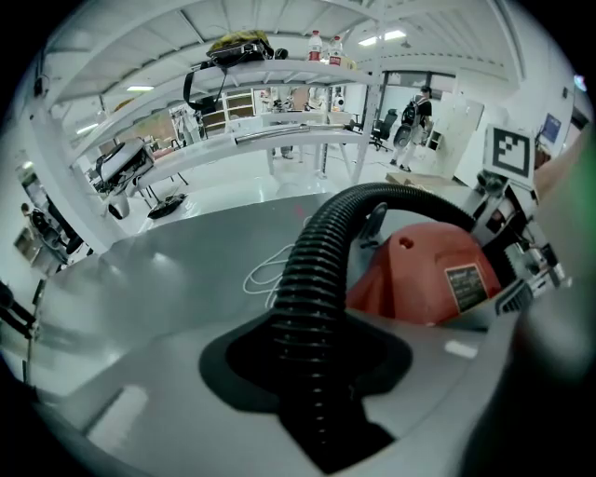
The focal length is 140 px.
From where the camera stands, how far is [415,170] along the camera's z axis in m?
2.427

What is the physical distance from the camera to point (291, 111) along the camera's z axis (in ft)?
3.499

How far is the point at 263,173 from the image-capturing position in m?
1.820

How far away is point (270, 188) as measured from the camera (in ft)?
3.828

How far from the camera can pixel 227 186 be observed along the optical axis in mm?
1219

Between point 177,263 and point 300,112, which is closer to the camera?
point 177,263

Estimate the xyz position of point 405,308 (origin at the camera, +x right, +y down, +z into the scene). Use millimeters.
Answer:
(71, 49, 78)

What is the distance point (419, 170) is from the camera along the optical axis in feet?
8.123

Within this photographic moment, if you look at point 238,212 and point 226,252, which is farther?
point 238,212

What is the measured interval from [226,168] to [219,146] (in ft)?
5.756

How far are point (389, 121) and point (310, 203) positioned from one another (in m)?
4.087

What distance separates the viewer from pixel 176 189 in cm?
162.8

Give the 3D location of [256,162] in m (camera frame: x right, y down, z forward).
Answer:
(-0.767, -1.272, 2.128)

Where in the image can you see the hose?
[317,270]

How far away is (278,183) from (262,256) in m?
0.852

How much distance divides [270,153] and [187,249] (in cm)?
113.3

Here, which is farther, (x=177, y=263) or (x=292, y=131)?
(x=292, y=131)

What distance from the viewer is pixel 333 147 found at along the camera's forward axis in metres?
2.800
